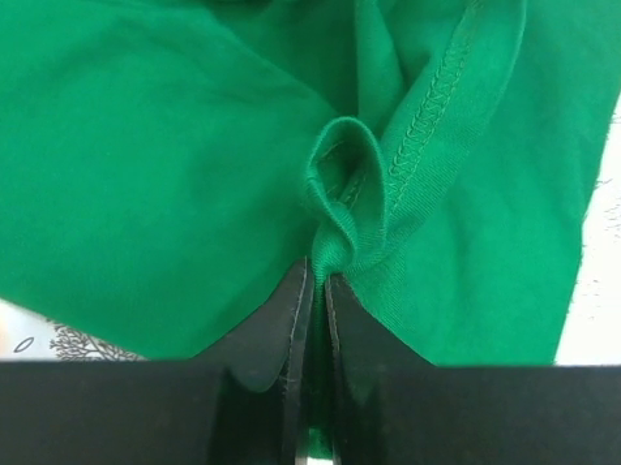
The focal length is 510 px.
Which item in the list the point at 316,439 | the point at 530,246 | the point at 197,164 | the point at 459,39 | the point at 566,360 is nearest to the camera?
the point at 316,439

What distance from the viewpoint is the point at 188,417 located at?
1.28 inches

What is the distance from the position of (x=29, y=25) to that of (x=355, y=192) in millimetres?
108

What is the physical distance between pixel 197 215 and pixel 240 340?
0.275 ft

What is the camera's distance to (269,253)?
165 mm

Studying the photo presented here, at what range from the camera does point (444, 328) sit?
18.5 cm

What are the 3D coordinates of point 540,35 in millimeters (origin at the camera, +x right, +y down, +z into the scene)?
(96, -82, 208)

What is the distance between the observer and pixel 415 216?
6.03 inches

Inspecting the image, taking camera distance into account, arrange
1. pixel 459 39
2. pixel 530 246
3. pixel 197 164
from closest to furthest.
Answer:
pixel 459 39
pixel 197 164
pixel 530 246

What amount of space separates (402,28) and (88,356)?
0.461 feet

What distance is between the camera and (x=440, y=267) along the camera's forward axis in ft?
0.606

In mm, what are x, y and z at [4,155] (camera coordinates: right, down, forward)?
(-90, -23, 150)

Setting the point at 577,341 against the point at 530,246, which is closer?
the point at 530,246

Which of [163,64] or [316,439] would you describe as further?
[163,64]

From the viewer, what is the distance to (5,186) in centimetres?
15.0

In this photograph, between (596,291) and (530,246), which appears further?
(596,291)

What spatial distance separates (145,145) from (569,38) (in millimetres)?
181

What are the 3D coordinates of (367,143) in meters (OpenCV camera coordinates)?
(0.016, -0.025, 0.143)

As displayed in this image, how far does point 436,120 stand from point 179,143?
0.264 feet

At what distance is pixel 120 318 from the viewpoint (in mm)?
161

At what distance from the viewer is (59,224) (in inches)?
6.08

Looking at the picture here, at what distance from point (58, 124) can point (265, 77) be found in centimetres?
6.5

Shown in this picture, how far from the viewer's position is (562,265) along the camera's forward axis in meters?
0.207
